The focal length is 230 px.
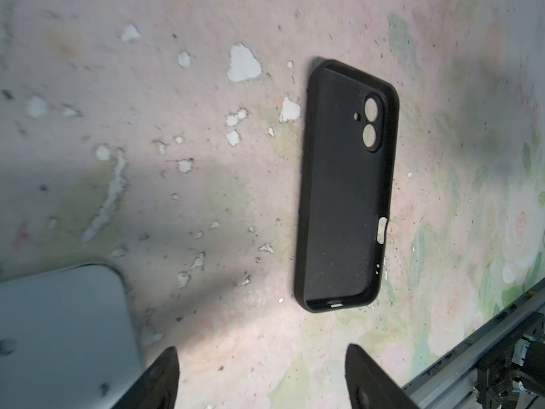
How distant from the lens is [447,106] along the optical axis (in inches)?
9.24

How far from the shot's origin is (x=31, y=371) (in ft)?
0.270

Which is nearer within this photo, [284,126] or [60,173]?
[60,173]

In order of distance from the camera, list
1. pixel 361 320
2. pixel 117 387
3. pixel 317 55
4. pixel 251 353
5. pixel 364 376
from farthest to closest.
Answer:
pixel 361 320 > pixel 317 55 > pixel 251 353 > pixel 117 387 > pixel 364 376

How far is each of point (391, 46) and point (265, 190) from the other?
15.3cm

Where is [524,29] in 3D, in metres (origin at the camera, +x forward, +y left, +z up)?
(0.317, -0.306, 0.198)

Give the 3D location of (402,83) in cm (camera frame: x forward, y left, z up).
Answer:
(20.0, -10.5, 9.1)

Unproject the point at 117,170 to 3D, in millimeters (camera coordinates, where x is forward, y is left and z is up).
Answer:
(100, 69, 14)

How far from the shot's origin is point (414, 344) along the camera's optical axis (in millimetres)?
216

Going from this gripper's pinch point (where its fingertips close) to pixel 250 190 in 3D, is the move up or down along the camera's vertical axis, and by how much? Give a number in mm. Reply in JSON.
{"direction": "up", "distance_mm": 65}

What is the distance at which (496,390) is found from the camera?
28.3cm

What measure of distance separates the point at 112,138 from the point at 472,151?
12.89 inches

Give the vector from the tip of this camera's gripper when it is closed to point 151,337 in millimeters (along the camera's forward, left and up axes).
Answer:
(15, 54, -2)

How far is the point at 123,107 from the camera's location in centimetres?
10.2

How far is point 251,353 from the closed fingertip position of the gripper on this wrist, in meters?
0.049

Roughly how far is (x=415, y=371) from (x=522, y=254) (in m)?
0.267

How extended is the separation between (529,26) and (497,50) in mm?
92

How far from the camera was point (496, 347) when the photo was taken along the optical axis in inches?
11.78

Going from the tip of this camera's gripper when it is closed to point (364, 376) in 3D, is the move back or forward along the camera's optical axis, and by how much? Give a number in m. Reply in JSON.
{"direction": "back", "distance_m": 0.017}

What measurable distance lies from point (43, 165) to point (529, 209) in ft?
1.741

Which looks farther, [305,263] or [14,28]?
[305,263]

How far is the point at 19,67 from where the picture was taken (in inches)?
3.36

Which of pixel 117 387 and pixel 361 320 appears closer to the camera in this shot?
pixel 117 387

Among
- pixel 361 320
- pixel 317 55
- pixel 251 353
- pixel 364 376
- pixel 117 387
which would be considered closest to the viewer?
pixel 364 376

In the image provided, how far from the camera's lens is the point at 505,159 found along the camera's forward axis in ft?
1.001

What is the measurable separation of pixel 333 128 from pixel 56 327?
179 millimetres

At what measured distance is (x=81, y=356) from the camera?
3.56 inches
